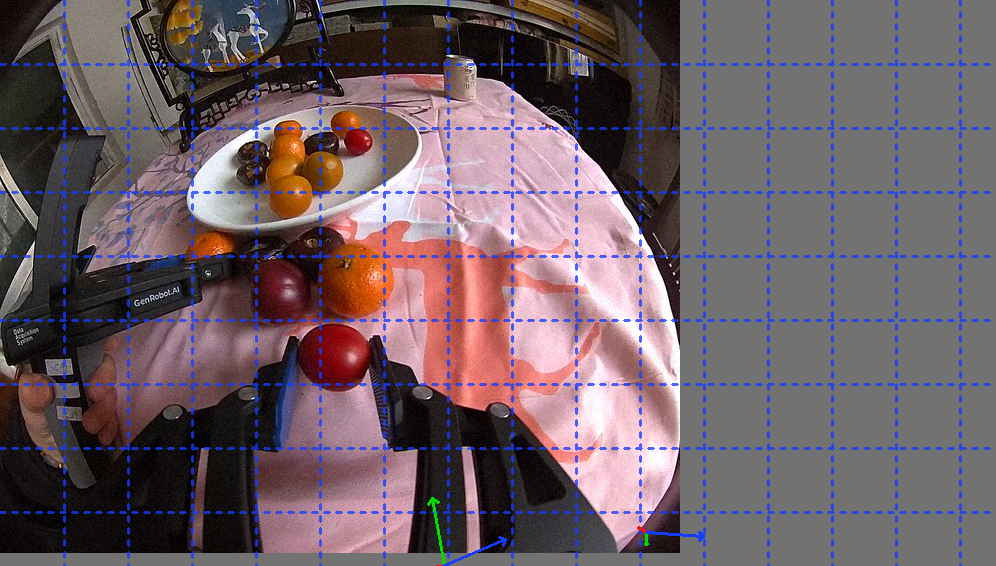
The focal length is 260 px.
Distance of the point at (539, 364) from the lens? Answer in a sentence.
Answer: By my estimate, the point at (539, 364) is 11.2 cm from the camera.
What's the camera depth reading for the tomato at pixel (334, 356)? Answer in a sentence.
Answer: In this image, the depth of the tomato at pixel (334, 356) is roughly 10.4 cm.
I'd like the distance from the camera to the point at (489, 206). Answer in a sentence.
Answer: The distance between the lens and the point at (489, 206) is 19.1 cm.
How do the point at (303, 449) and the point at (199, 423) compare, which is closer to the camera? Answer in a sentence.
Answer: Comparing how far the point at (303, 449) and the point at (199, 423) are from the camera, the nearer is the point at (199, 423).
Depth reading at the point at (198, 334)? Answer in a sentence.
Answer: The range from the camera to the point at (198, 334) is 17.4 cm.
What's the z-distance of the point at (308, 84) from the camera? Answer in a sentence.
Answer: The range from the camera to the point at (308, 84) is 49.6 cm.
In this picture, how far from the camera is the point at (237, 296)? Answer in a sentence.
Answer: The point at (237, 296) has a depth from the camera of 18.7 cm.
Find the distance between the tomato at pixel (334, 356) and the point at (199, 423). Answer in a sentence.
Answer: Measured in 3D, the distance from the tomato at pixel (334, 356) to the point at (199, 423) is 5.9 cm.
